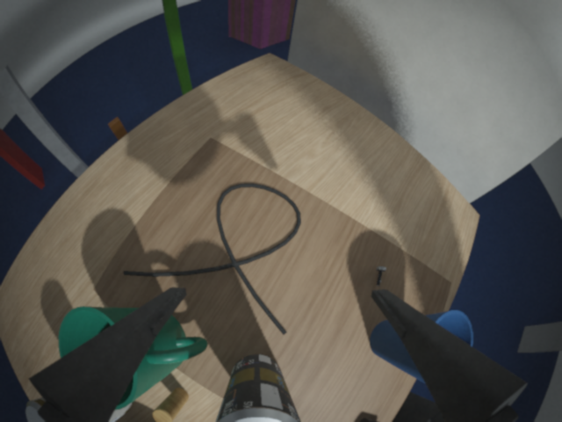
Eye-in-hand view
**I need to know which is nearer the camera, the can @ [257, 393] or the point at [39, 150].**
That would be the can @ [257, 393].

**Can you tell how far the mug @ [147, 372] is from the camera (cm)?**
It's about 10.5 cm away.

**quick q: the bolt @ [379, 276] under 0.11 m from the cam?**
nope

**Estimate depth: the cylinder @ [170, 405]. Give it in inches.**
Somewhere near 5.2 in.

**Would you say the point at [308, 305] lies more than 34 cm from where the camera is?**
nope

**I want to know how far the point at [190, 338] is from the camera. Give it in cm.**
Approximately 17.4 cm.

